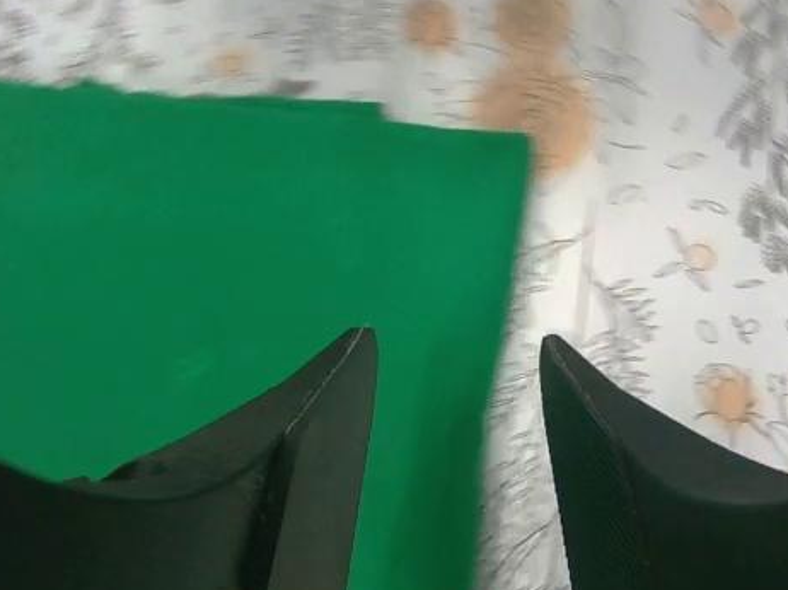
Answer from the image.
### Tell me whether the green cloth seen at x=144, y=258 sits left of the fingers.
Yes

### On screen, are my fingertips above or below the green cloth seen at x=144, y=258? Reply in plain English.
In the image, the fingertips are below the green cloth seen at x=144, y=258.

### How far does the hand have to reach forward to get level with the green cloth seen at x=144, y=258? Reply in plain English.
The forward distance from the fingertips along the gripper's pointing direction to the green cloth seen at x=144, y=258 is 6.8 cm.

